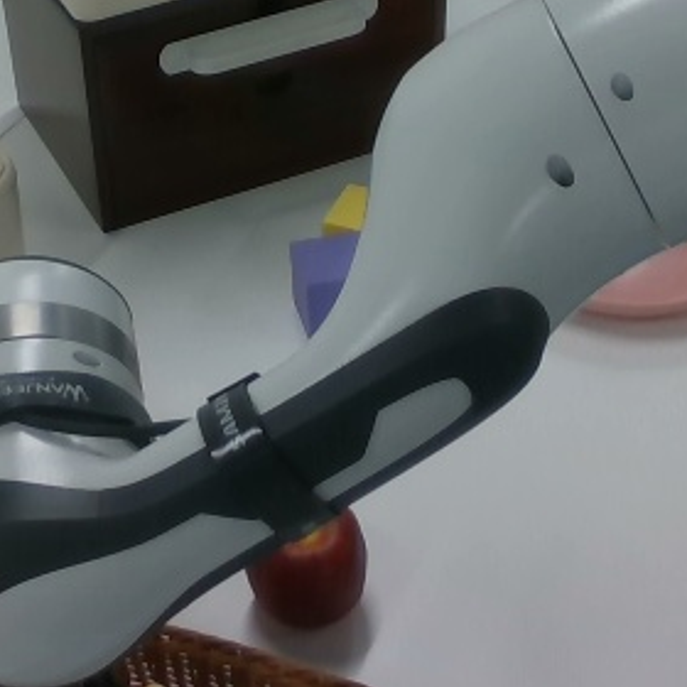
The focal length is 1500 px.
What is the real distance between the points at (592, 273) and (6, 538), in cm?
23.0
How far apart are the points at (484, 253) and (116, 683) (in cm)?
41.8
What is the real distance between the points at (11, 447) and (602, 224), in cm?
22.9
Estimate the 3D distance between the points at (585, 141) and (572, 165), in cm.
0.9
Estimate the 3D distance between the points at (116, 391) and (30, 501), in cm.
7.0
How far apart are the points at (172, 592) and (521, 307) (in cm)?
16.3
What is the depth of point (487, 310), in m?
0.51
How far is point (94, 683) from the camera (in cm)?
77.1
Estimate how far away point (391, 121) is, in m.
0.56
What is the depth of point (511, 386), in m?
0.54
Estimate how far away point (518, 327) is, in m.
0.52
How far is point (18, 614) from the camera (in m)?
0.53
